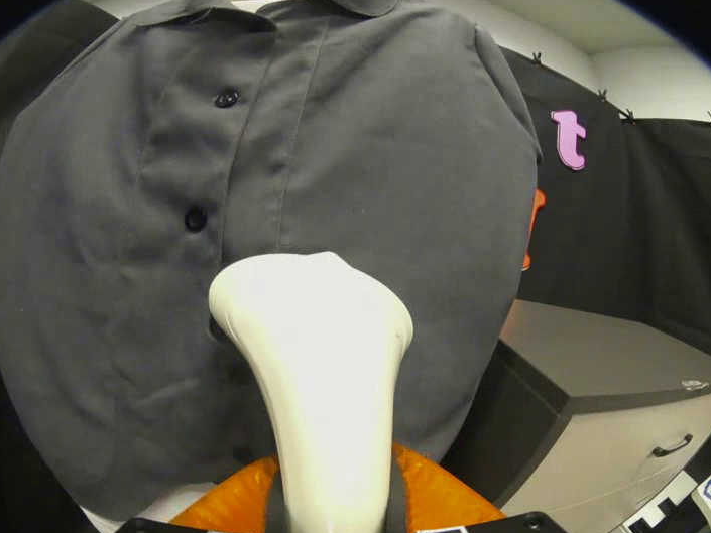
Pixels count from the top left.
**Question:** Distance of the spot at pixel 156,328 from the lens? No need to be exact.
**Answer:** The spot at pixel 156,328 sits about 0.19m away.

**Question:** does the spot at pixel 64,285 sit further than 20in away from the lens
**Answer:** nope

